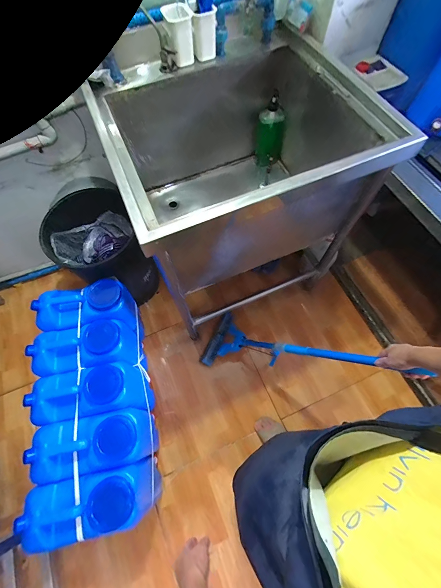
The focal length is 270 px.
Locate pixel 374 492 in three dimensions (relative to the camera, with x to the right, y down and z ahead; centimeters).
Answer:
(13.7, 17.7, 24.0)

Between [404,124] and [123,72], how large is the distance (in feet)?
2.638

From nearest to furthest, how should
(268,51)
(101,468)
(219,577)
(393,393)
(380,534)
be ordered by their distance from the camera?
(380,534), (101,468), (268,51), (219,577), (393,393)

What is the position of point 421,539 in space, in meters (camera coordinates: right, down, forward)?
(0.137, 0.168, 0.184)

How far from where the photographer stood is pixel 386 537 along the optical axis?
0.199 m

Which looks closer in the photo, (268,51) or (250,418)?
(268,51)

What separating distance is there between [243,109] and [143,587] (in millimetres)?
1880

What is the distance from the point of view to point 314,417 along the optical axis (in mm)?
1222

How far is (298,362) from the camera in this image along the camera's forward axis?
4.246 feet

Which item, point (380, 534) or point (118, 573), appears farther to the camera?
point (118, 573)

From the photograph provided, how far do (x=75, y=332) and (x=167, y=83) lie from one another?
91.9cm

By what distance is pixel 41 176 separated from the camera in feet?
3.599

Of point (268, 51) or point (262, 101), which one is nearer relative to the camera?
point (268, 51)

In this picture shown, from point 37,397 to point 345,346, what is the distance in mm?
1336

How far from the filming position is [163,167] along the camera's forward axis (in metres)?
1.145

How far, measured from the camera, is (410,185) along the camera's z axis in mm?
925

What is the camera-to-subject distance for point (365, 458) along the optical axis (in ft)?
0.908

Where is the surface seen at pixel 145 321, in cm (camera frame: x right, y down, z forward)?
(-39.9, 14.6, 143.5)

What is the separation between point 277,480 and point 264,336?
0.940 meters

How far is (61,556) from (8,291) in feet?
4.174

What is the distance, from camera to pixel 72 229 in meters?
1.191

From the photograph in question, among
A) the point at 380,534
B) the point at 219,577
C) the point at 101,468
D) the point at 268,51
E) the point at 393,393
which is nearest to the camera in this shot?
the point at 380,534

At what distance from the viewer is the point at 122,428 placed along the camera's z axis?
818mm
